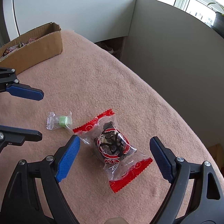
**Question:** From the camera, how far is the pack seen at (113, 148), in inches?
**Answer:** 4

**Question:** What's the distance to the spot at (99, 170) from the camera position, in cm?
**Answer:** 11

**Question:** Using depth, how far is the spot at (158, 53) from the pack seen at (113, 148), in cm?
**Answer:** 61

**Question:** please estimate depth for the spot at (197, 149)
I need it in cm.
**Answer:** 13

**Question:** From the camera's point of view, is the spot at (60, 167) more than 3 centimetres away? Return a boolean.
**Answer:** true

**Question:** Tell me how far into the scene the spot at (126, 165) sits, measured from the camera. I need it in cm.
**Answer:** 11

